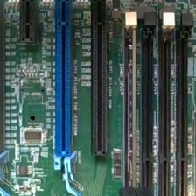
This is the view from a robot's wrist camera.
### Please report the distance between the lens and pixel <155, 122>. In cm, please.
approximately 20 cm

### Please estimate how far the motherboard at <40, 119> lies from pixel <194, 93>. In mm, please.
approximately 93 mm

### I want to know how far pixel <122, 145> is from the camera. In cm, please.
approximately 21 cm

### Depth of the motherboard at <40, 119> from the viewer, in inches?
approximately 8 in

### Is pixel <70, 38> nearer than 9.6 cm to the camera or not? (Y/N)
N

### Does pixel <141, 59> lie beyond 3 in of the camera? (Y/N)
Y

